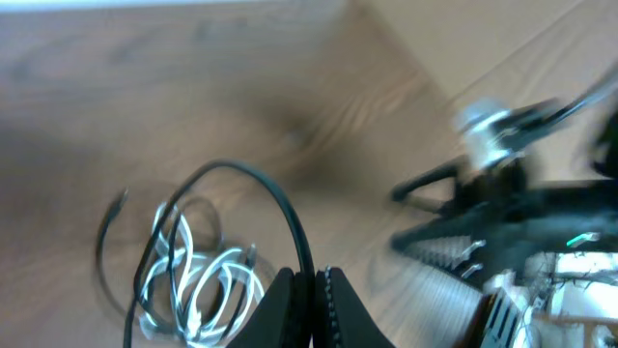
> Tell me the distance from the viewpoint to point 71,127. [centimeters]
Looks like 36.1 cm.
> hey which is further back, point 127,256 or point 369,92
Point 369,92 is farther.
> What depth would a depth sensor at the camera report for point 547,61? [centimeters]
Somewhere near 67.5 cm.
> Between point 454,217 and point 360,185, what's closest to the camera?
Point 454,217 is nearer.
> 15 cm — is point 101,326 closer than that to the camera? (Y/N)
N
